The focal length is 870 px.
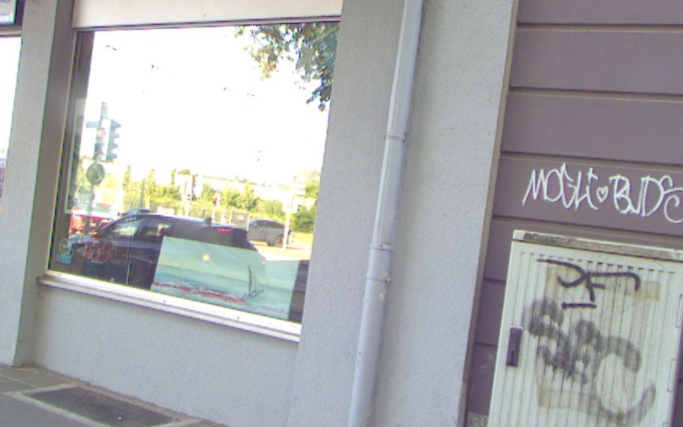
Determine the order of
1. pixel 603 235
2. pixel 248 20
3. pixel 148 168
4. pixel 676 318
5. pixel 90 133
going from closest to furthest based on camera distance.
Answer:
pixel 676 318, pixel 603 235, pixel 248 20, pixel 90 133, pixel 148 168

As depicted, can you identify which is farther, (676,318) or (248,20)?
(248,20)

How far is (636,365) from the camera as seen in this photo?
3.78m

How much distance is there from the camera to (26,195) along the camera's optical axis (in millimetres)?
6383

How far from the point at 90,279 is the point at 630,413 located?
4.19m

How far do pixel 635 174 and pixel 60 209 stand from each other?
425 cm

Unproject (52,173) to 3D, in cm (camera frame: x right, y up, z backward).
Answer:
(-216, 29, -639)

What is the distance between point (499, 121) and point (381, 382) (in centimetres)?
144

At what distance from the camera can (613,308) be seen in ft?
12.5

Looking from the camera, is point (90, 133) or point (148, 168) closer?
point (90, 133)

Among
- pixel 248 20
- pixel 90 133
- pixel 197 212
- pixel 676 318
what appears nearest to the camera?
pixel 676 318

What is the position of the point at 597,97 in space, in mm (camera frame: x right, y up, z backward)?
(1222, 532, -4248)

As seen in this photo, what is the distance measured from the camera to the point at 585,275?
3.87 metres

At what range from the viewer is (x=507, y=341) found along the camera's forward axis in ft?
13.1

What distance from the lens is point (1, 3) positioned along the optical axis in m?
6.77

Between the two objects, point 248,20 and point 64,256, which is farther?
point 64,256

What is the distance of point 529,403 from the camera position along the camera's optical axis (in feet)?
12.9

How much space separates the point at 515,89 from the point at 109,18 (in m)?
3.24

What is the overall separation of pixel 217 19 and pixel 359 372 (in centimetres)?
248

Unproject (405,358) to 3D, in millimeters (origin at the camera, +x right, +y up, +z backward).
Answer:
(331, -730, -4527)

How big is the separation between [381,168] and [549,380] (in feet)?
4.72

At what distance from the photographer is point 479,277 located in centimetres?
433

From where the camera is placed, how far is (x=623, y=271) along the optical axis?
3.81 m
